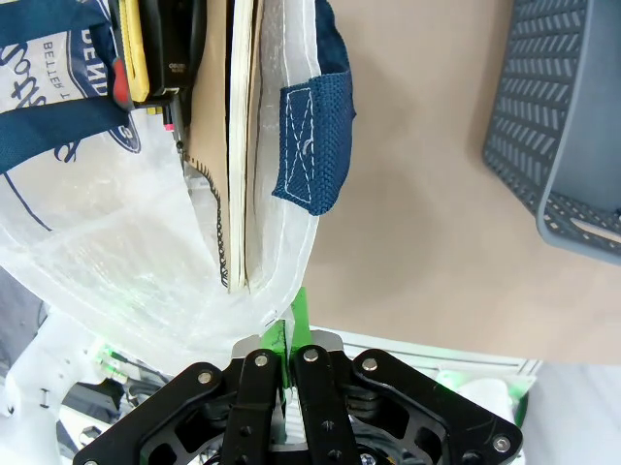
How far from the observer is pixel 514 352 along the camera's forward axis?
0.401 m

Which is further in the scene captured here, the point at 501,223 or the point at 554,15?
the point at 501,223

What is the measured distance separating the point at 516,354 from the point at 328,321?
0.266 m

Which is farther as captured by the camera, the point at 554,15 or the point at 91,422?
the point at 91,422

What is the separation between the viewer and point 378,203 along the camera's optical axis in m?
0.333

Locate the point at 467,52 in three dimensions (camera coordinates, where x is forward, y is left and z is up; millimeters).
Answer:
(262, -140, 168)

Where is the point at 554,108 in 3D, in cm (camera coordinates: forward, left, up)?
(16.5, -14.7, 7.9)

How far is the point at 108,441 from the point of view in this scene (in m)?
0.070

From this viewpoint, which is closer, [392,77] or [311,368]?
[311,368]

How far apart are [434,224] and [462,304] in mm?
111

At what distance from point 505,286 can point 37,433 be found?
731 millimetres

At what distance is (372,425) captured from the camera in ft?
0.329

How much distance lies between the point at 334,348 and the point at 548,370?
69.7 cm

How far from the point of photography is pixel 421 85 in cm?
28.1

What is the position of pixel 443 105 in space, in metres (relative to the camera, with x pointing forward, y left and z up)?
(0.286, -0.120, 0.122)

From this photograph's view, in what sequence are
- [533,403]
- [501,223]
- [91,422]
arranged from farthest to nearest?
[91,422] → [533,403] → [501,223]

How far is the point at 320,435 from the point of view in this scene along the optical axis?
0.074 m

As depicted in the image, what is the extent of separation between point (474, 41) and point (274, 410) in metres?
0.323

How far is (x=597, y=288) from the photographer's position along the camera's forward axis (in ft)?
1.144

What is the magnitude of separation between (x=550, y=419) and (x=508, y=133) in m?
0.681

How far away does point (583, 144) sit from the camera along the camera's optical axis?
0.275m

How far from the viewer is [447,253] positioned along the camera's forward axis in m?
0.348

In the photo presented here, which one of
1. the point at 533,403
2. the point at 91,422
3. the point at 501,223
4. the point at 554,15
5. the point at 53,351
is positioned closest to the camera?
the point at 554,15
